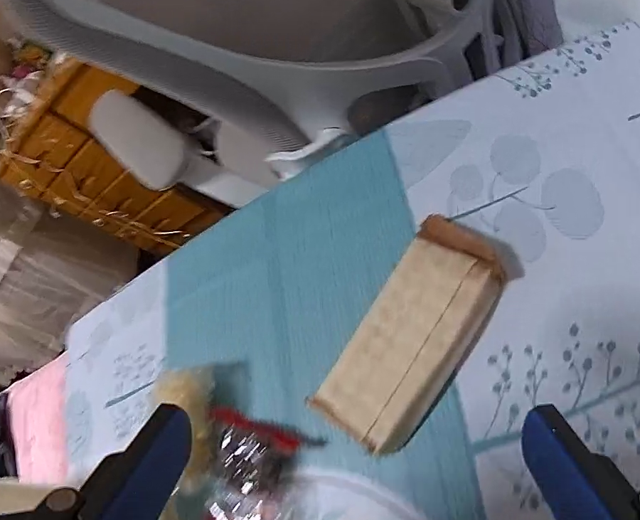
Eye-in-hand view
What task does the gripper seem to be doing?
Reaching to pick up items on a table
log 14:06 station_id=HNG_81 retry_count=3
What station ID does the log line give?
The station ID in the log line is HNG_81.
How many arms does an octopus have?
Eight
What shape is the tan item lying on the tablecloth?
A long rectangular block
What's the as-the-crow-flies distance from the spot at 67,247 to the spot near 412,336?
1.410 m
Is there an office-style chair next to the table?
Yes, there is.
